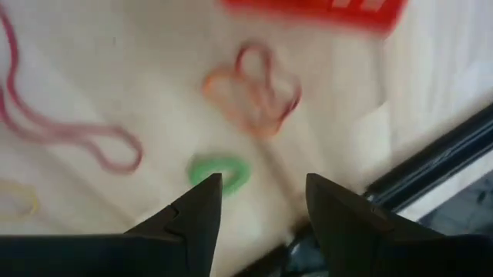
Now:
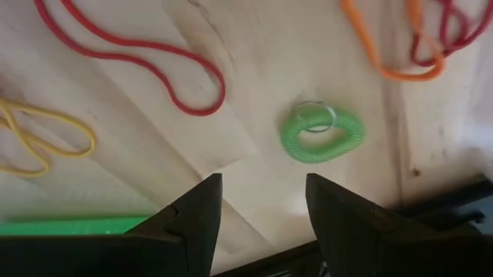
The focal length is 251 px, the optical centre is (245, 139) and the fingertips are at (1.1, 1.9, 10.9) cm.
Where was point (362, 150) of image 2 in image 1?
[255, 184]
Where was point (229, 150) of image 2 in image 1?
[152, 197]
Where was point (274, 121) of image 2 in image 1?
[185, 170]
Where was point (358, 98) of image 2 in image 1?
[238, 148]
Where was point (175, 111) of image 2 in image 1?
[105, 171]
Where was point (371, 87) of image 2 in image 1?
[245, 140]
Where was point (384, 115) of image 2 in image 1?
[261, 158]
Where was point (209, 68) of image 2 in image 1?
[127, 138]
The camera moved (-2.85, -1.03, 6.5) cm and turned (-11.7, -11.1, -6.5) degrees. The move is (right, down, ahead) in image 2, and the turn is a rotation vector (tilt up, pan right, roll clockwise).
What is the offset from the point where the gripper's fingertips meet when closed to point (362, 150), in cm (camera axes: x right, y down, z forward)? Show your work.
Same point in image 1: (255, 184)
Lens distortion: small
Without the rotation = (255, 184) rotated by (11.7, 11.1, 6.5) degrees = (302, 136)
Disparity in x = 302 - 362 = -60 px
Pixels from centre = 302 - 245 = 57 px
Depth = (focal length * move right - pixels from centre * move ahead) / disparity = (251 * (-2.85) - 57 * 6.5) / (-60) = (-715.35 - 370.5) / (-60) = -1085.85 / (-60) = 18.1 cm
Right of the camera = (x - centre x) * depth / focal length = (362 - 245) * 18.1 / 251 = 8.4 cm
Down from the camera = (y - centre y) * depth / focal length = (150 - 139) * 18.1 / 251 = 0.8 cm
From the fingertips = (right, down, depth) - fingertips = (8.4, 0.8, 18.1) - (1.1, 1.9, 10.9) = (7.3, -1.1, 7.2) cm
Between the fingers? no
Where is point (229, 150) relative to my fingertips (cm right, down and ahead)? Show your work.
Same point in image 1: (152, 197)
Lens distortion: small
Without the rotation = (152, 197) rotated by (11.7, 11.1, 6.5) degrees = (203, 136)
Disparity in x = 203 - 229 = -26 px
Pixels from centre = 203 - 245 = -42 px
Depth = (focal length * move right - pixels from centre * move ahead) / disparity = (251 * (-2.85) - (-42) * 6.5) / (-26) = (-715.35 - (-273)) / (-26) = -442.35 / (-26) = 17.0 cm
Right of the camera = (x - centre x) * depth / focal length = (229 - 245) * 17.0 / 251 = -1.1 cm
Down from the camera = (y - centre y) * depth / focal length = (150 - 139) * 17.0 / 251 = 0.7 cm
From the fingertips = (right, down, depth) - fingertips = (-1.1, 0.7, 17.0) - (1.1, 1.9, 10.9) = (-2.2, -1.2, 6.1) cm
Between the fingers? no
